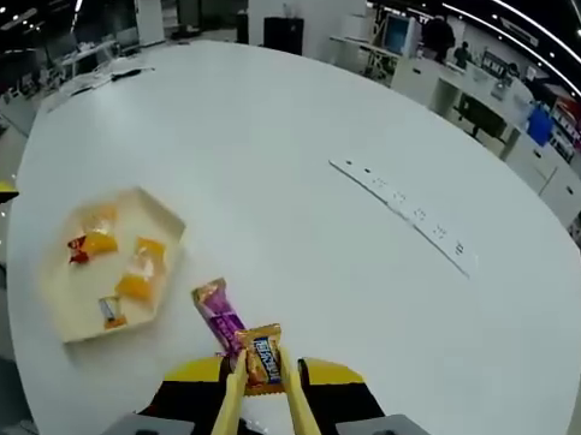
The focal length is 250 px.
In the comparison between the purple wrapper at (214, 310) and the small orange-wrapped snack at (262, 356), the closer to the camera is the small orange-wrapped snack.
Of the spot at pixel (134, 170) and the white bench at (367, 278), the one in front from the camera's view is the white bench at (367, 278).
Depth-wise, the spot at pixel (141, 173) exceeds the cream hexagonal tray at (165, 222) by 4 in.
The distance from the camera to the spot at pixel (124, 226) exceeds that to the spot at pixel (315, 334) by 2 in.
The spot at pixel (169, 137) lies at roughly 18 in from the camera.
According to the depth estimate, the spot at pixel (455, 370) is 8 in from the camera.
